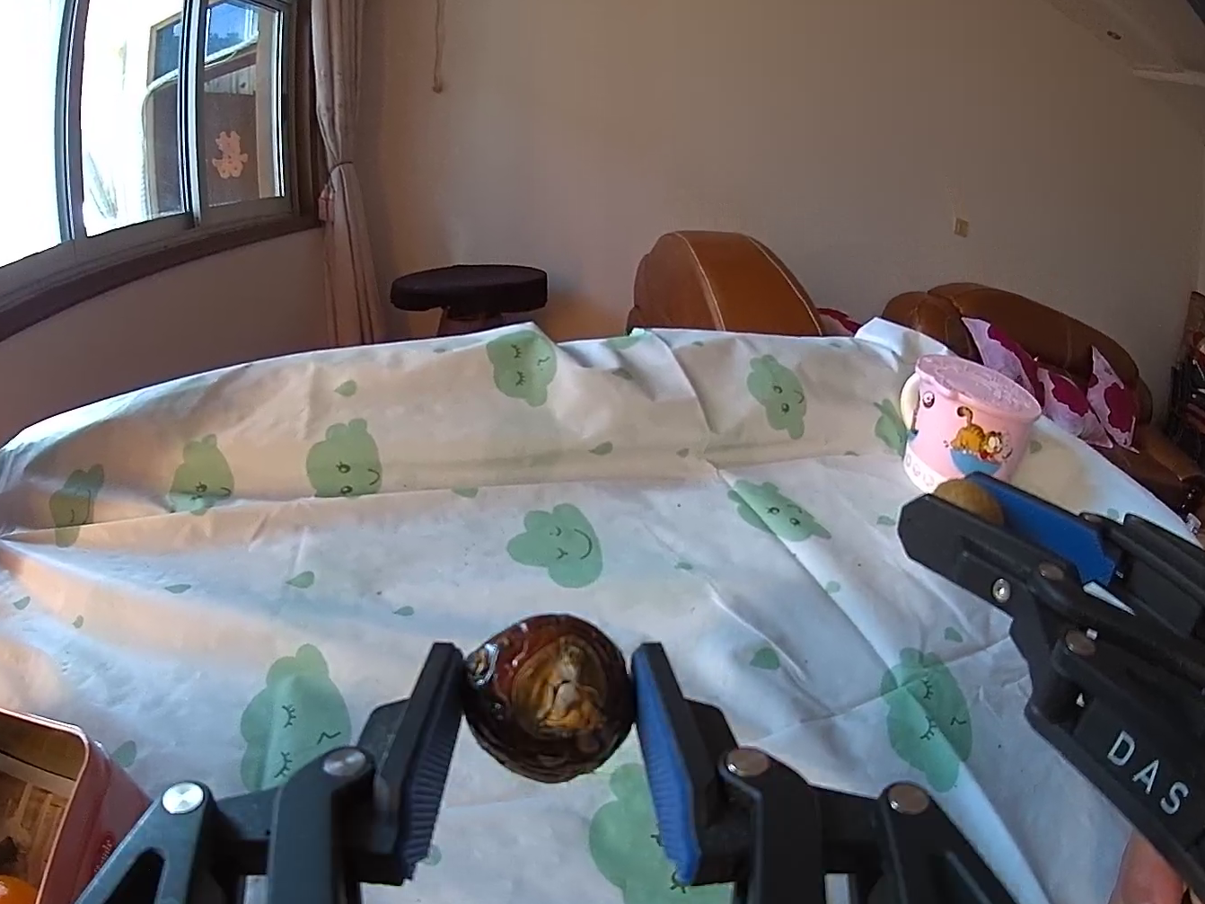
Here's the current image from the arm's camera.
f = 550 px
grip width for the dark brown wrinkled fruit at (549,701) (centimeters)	3.4
